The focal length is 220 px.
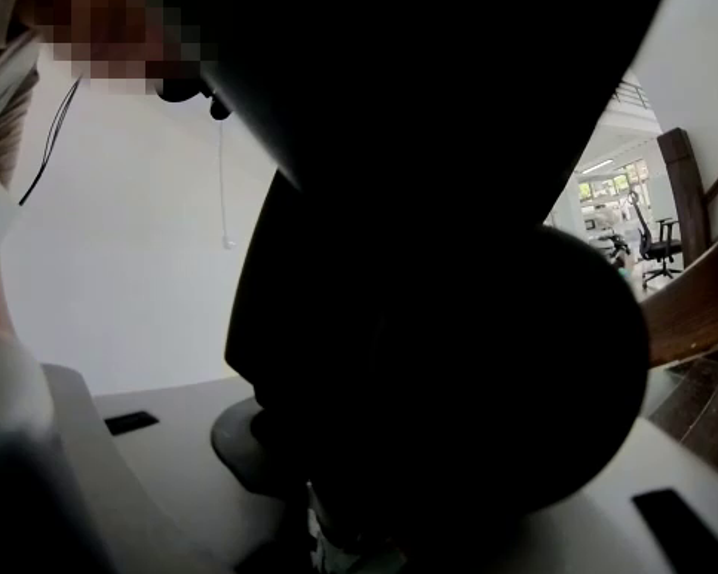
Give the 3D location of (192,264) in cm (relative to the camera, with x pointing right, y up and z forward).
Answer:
(-101.8, 10.4, 122.4)

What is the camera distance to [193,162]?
4.058 ft

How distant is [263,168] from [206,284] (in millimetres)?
1646

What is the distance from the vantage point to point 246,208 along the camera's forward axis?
1927 mm

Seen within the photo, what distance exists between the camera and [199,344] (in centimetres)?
118.7

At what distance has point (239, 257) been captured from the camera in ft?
5.733

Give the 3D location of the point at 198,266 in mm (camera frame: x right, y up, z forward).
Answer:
(-1011, 100, 1274)

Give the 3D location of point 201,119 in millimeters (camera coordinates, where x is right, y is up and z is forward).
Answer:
(-1249, 1201, 1253)

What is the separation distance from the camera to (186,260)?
117.9 cm

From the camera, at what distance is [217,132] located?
1.461 metres

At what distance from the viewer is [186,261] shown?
3.864 feet

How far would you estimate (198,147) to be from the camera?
1.266 m

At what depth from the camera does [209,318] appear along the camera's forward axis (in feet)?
4.314

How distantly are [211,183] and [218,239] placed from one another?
0.432 m
